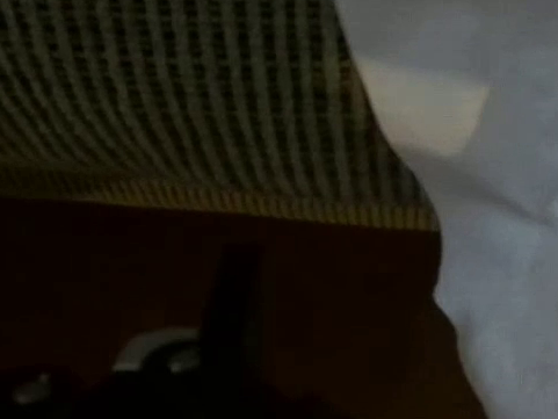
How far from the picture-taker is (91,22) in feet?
0.585

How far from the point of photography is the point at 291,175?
21.0cm

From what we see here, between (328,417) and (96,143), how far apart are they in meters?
0.130

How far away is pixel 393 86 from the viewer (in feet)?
0.562

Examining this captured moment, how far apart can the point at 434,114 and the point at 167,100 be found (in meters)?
0.060

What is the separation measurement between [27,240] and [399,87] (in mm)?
297

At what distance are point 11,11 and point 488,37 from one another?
97 millimetres

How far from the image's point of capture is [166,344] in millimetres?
119

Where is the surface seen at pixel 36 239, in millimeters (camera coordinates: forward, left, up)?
(426, 118, -14)

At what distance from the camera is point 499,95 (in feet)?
0.535

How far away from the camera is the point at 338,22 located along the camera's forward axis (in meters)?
0.169

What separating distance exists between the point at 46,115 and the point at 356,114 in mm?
75

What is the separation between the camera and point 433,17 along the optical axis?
0.161 metres

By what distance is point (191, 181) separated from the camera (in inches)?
8.87

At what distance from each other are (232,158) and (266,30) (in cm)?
4.3

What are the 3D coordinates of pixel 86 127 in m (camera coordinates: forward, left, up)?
(0.204, 0.045, 0.020)

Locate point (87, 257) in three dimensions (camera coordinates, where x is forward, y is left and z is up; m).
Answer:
(0.431, 0.094, -0.023)

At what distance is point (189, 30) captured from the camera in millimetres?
176
